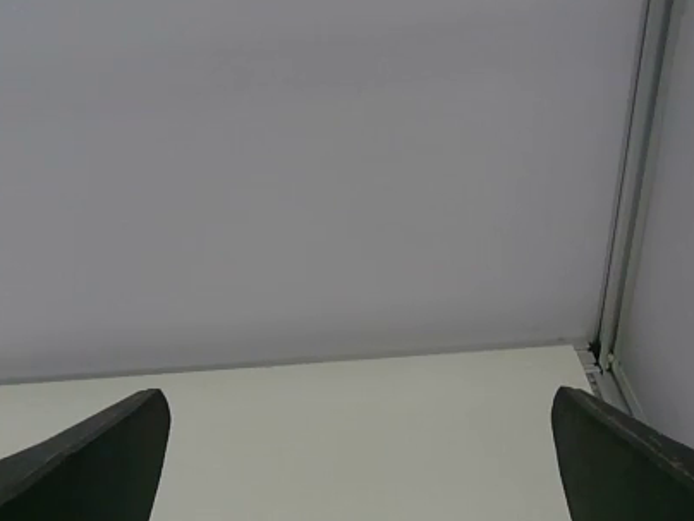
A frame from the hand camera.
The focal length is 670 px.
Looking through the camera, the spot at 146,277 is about 0.851 m away.
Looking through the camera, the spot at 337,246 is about 0.818 m away.
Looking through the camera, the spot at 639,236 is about 0.767 m away.
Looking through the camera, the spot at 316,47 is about 0.709 m away.
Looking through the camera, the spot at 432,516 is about 0.654 m away.
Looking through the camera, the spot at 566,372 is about 0.818 m away.
